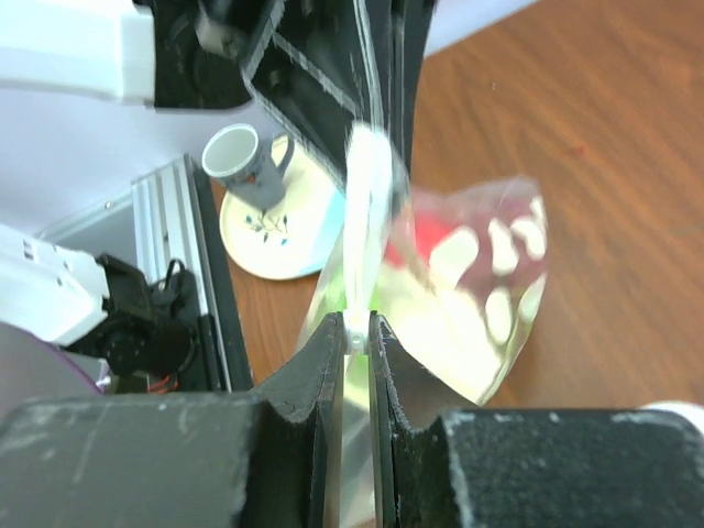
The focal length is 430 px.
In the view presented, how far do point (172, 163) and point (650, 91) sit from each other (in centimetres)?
61.2

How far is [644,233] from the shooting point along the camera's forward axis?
394mm

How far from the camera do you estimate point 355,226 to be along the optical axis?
5.44 inches

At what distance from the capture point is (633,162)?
0.425 metres

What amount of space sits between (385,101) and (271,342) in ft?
1.194

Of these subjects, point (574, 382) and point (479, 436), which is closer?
point (479, 436)

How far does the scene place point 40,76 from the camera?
0.672 ft

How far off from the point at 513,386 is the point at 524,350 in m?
0.034

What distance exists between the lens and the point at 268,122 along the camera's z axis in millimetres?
605

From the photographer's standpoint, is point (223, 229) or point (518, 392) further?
point (223, 229)

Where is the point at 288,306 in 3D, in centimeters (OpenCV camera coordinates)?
(-7.9, 3.9, 47.7)

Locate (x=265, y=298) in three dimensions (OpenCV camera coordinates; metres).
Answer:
(-0.108, 0.031, 0.490)

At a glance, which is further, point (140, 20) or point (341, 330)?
point (140, 20)

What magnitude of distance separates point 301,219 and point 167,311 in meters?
0.190

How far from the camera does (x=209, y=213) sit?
57.6cm

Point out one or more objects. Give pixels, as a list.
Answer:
- red fruit [438,237]

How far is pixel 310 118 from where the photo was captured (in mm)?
164

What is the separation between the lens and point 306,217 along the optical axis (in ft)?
1.670
